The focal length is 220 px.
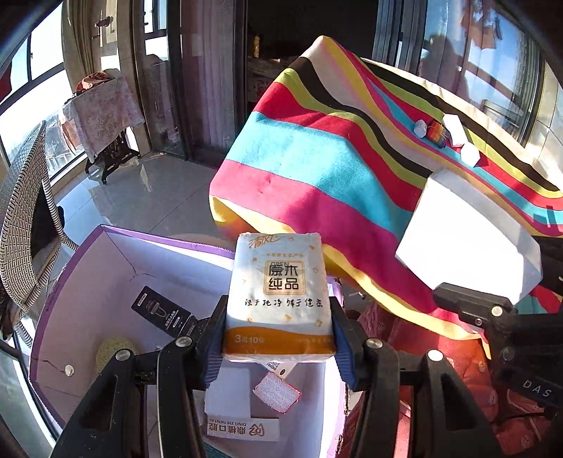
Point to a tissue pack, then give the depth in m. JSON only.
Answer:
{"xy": [280, 299], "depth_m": 0.101}

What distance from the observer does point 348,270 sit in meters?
0.176

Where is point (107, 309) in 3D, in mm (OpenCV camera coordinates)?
(-253, 98, 238)

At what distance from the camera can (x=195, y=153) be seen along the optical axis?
4.249 ft

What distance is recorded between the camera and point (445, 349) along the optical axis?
148 millimetres

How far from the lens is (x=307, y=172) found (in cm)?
17.8

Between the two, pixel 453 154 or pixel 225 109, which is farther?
pixel 225 109

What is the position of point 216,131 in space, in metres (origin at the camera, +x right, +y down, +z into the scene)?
(-0.380, -0.691, 1.177)

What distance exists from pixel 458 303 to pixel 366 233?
0.091 metres

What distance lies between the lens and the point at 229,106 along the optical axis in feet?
3.283

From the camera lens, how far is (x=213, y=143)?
1264mm

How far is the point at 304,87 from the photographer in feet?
0.796

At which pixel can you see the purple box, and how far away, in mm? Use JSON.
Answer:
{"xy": [116, 254], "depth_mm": 247}

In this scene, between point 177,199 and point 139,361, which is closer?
point 139,361

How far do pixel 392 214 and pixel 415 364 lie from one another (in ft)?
0.469

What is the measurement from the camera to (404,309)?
0.149 m

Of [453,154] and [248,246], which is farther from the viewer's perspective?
[453,154]

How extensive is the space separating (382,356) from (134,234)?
25.5 centimetres

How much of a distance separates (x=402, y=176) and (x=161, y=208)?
110.3 centimetres
